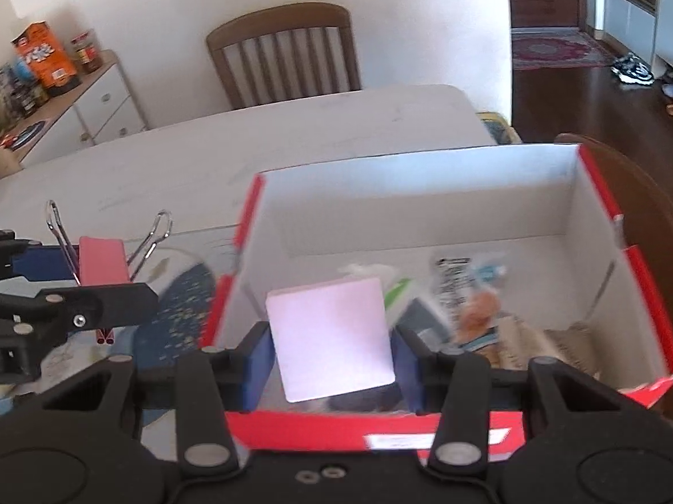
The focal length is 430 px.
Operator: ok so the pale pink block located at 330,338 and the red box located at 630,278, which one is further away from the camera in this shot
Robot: The red box.
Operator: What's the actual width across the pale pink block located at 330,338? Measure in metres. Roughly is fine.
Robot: 0.04 metres.
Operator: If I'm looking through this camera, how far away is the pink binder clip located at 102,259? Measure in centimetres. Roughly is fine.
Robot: 18 centimetres.
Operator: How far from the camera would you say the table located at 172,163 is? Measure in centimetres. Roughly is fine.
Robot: 63 centimetres.
